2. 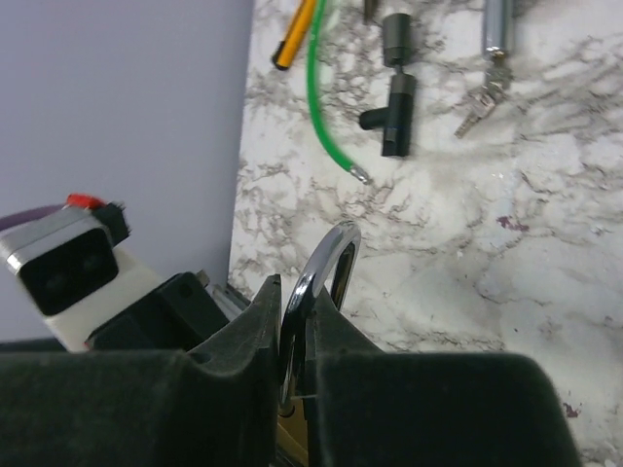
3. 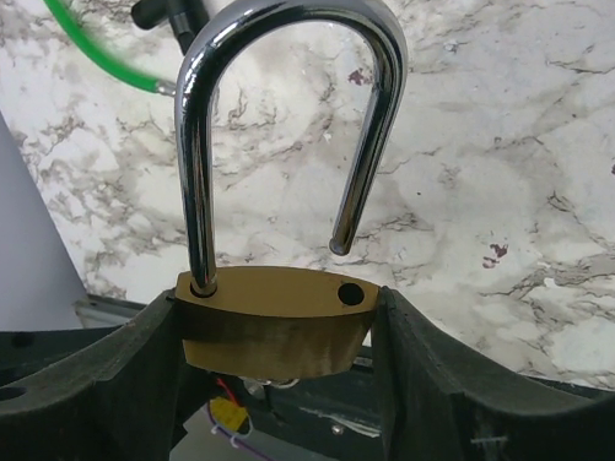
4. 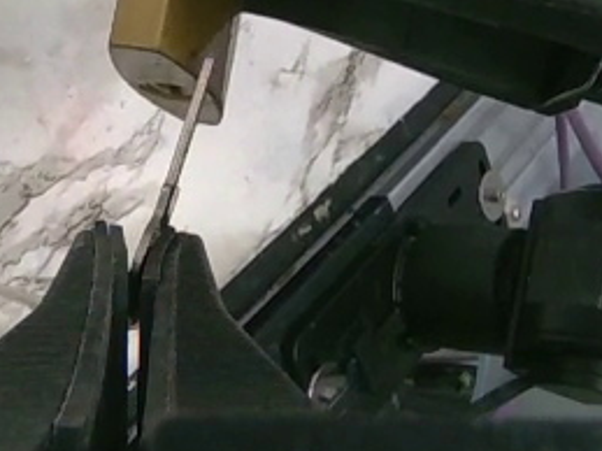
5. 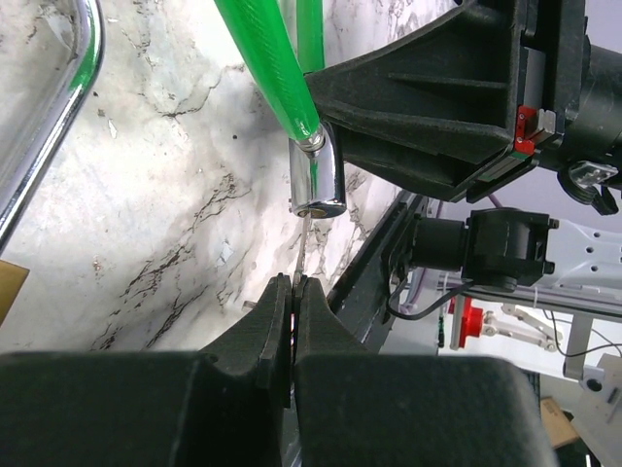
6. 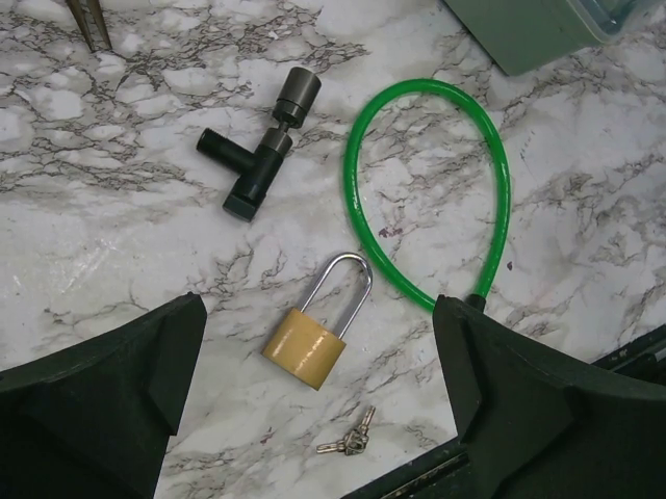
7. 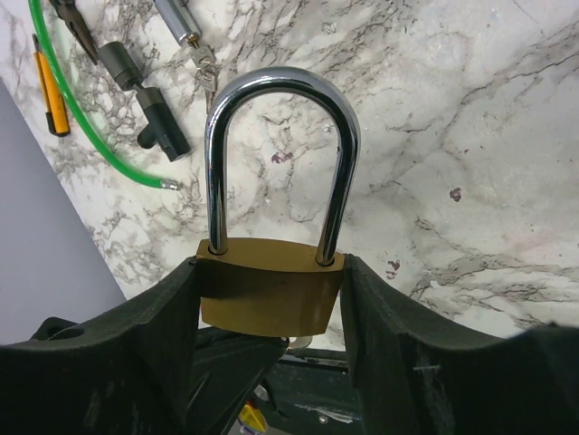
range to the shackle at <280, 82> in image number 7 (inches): 3.9
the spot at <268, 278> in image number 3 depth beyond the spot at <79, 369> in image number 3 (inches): 2.1
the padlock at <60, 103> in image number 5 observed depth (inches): 3.4
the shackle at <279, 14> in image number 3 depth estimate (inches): 3.0
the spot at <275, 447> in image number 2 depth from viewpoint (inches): 4.3
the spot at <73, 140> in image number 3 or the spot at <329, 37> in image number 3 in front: spot at <329, 37> in image number 3
